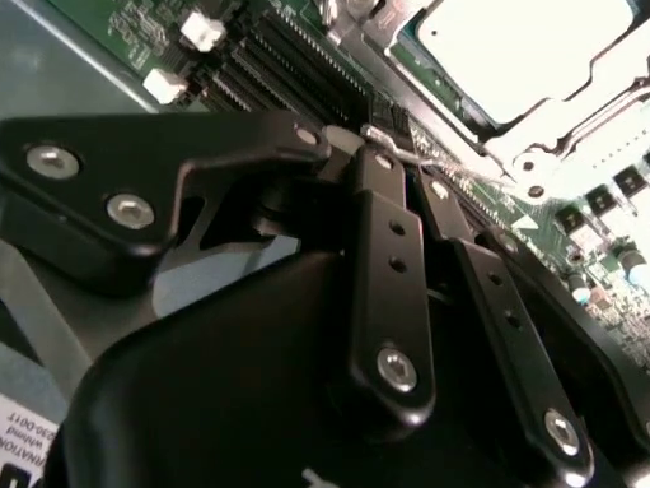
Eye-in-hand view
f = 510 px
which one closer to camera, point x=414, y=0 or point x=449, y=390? point x=449, y=390
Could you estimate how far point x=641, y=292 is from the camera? approx. 17.9 cm
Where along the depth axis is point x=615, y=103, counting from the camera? approx. 13.7 cm
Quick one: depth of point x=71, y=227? approx. 6.9 cm
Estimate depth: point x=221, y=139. approx. 9.9 cm
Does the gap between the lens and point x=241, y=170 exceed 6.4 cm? yes
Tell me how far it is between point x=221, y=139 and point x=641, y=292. approx. 16.2 cm
